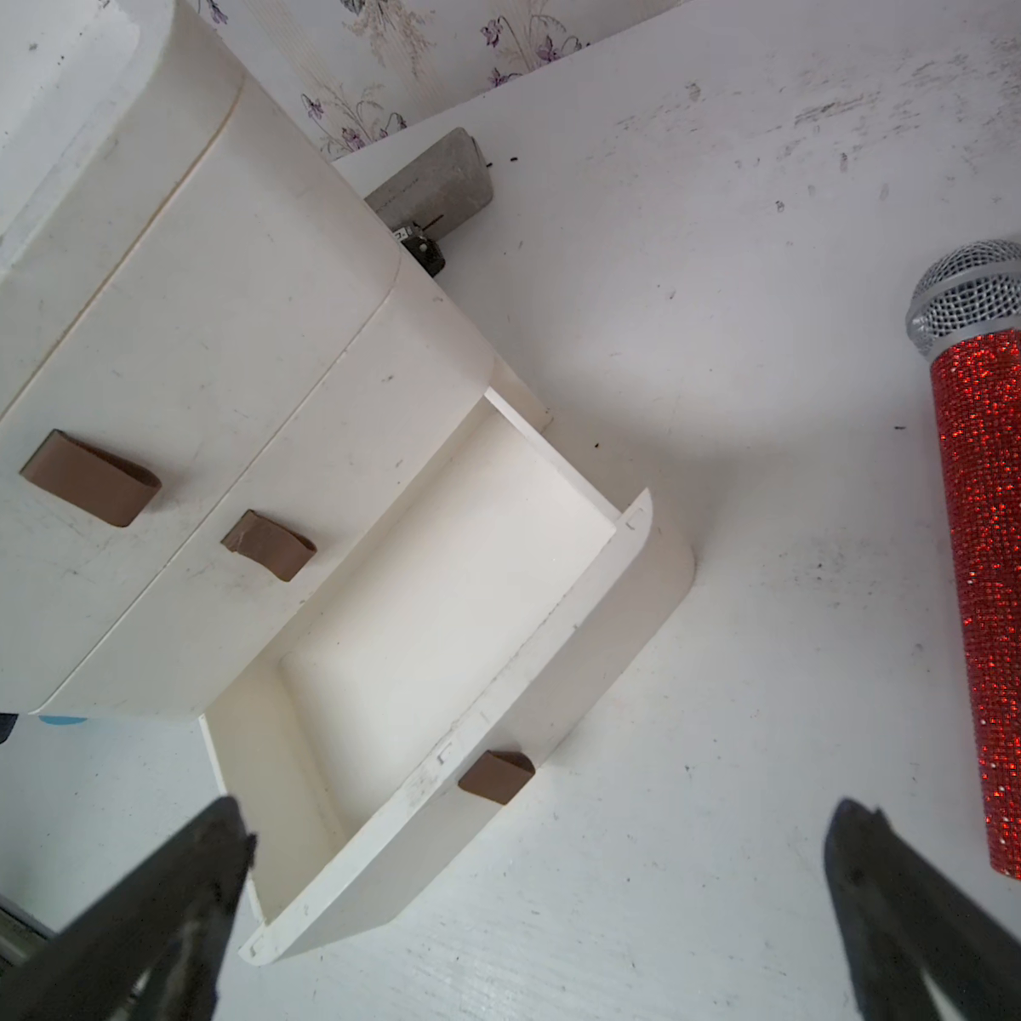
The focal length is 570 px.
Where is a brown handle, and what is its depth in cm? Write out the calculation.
Location: (104, 483)
Opposite edges: (76, 507), (105, 451)
Size in the image = √((105 − 76)² + (507 − 451)²) = 63 px
Real size ≈ 2.3 cm
Depth = focal length × real size ÷ size in the image = 570 × 2.3 ÷ 63 = 20.8 cm
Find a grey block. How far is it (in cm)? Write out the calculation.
Location: (438, 189)
Opposite edges: (413, 161), (460, 223)
Size in the image = √((460 − 413)² + (223 − 161)²) = 78 px
Real size ≈ 6.5 cm
Depth = focal length × real size ÷ size in the image = 570 × 6.5 ÷ 78 = 47.5 cm
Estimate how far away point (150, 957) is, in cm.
7.4
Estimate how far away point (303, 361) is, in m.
0.23
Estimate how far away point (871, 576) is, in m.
0.26
